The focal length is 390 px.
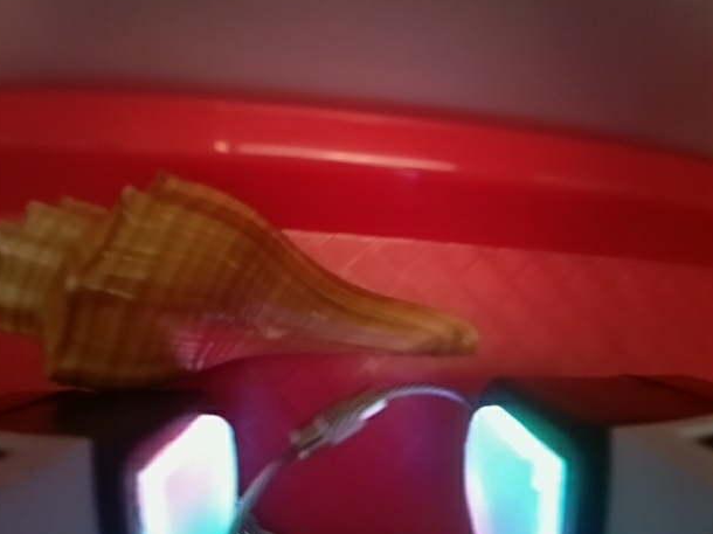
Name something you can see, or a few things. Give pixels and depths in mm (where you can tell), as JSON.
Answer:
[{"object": "seashell", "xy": [206, 282], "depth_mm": 49}, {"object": "wire ring", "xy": [344, 422]}]

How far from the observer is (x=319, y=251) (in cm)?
7.8

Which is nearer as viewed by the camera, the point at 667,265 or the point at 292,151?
the point at 292,151

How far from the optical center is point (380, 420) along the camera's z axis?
76 mm

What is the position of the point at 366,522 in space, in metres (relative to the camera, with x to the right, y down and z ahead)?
(0.002, 0.051, 0.073)

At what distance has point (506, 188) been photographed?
7.3 cm

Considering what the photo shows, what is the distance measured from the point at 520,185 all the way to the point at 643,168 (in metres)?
0.029

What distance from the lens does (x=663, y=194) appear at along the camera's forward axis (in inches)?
3.04

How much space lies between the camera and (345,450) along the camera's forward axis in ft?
0.245

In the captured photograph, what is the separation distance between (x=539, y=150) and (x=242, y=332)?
63mm

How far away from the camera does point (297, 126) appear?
6.6 cm

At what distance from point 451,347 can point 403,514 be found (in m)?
0.035

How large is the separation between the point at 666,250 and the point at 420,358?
0.064m

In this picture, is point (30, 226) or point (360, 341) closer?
point (30, 226)

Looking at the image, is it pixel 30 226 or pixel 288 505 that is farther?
pixel 288 505

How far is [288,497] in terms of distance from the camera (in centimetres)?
7.2

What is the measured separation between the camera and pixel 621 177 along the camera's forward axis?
0.076 meters

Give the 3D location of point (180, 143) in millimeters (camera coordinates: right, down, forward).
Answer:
(-29, -21, 63)
